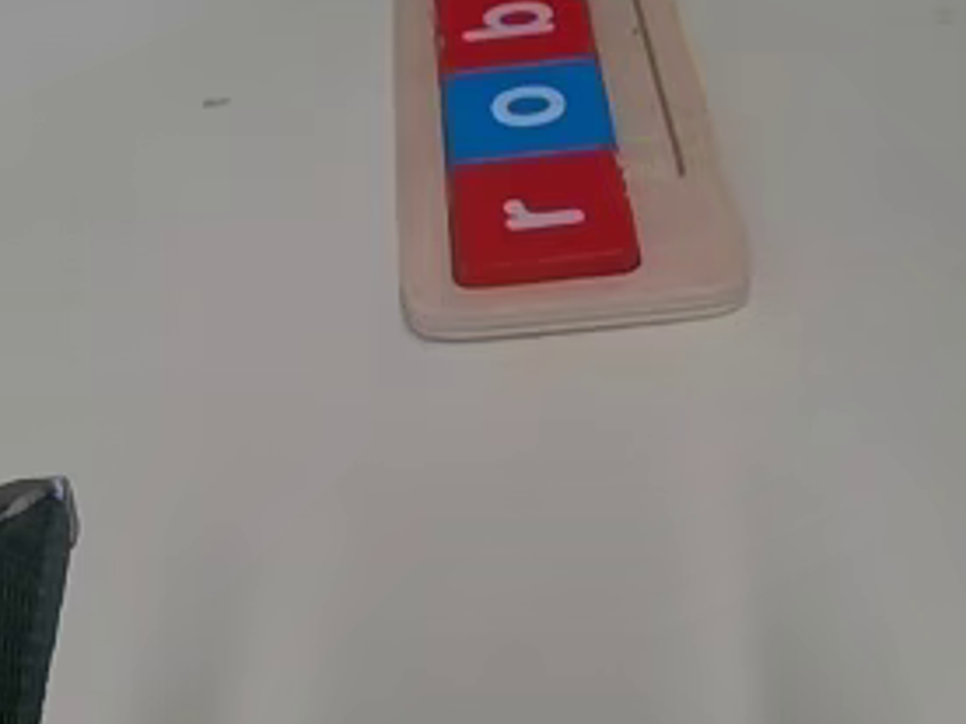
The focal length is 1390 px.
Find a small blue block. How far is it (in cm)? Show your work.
Location: (547, 106)
Opposite edges: (445, 119), (606, 103)
Size in pixels = sqrt((606 - 445)^2 + (119 - 103)^2) = 162 px
Real size ≈ 3.0 cm
Depth = focal length * real size / size in pixels = 1390 * 3.0 / 162 = 25.7 cm
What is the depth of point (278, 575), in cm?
19.9
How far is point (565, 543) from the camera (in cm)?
19.8
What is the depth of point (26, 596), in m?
0.10
